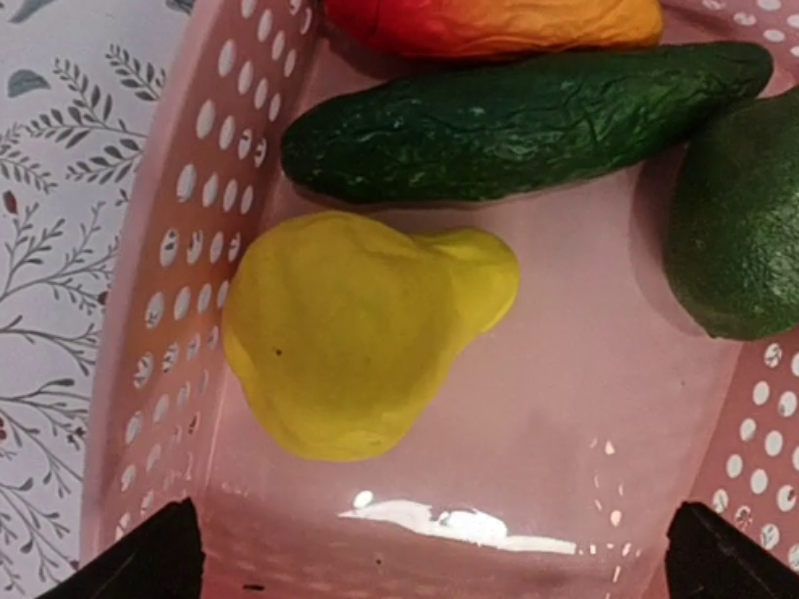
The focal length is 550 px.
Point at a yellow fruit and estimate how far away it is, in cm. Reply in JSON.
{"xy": [350, 316], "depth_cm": 12.2}
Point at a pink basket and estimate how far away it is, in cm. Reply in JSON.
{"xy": [505, 535], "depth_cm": 19.3}
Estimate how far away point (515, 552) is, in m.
0.194
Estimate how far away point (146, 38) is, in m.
0.177
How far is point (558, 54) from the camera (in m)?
0.155
